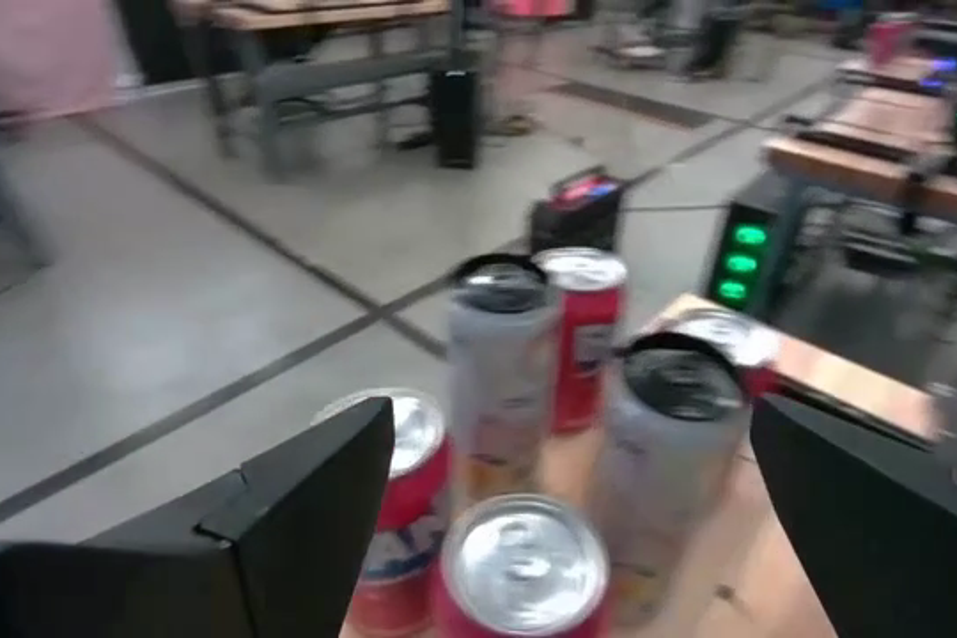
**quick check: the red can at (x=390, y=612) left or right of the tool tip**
left

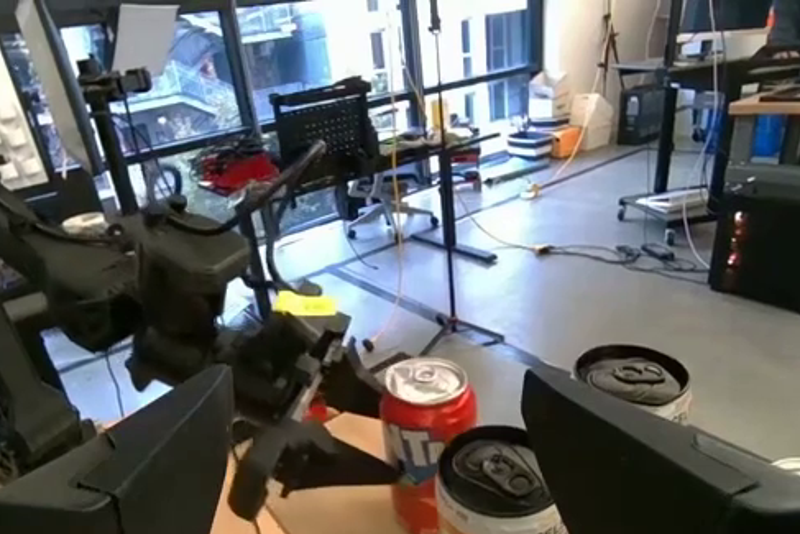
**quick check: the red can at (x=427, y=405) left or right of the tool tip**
right

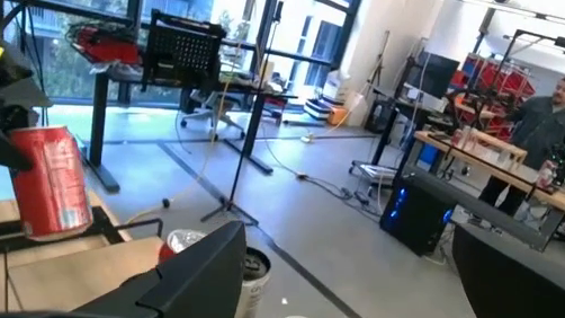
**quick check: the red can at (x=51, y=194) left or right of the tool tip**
left

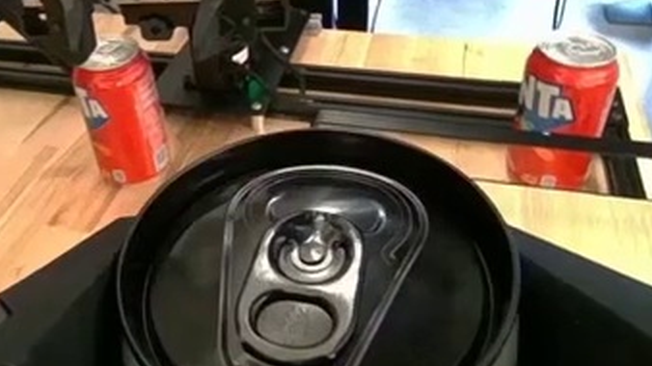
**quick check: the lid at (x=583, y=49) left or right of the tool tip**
right

